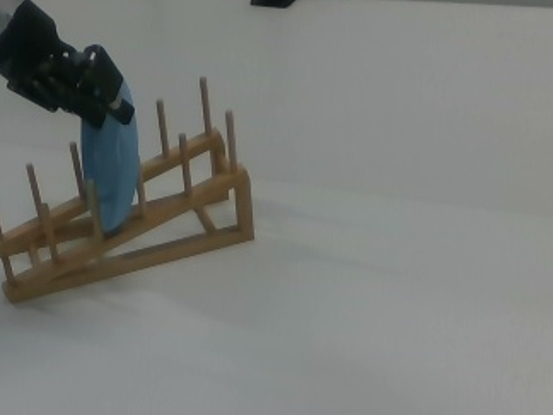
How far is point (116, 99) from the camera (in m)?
1.05
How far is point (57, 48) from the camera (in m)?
0.99
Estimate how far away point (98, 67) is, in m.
0.99
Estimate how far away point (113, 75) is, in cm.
102.4
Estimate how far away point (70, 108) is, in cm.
107.9
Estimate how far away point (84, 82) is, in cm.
103.3
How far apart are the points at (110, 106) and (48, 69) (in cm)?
7.7
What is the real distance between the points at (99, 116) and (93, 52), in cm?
12.6
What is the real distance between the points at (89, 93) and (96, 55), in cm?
5.2
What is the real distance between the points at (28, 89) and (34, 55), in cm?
9.9
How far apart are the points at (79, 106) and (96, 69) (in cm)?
10.2
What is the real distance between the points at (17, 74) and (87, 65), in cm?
6.9
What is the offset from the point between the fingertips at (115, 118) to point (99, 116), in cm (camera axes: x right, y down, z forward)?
-1.6, -0.3, 1.3
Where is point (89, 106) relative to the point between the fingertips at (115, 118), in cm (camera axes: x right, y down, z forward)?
-2.7, -1.3, 0.4
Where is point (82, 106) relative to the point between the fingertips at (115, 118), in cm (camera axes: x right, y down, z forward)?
-3.4, -1.2, -0.3
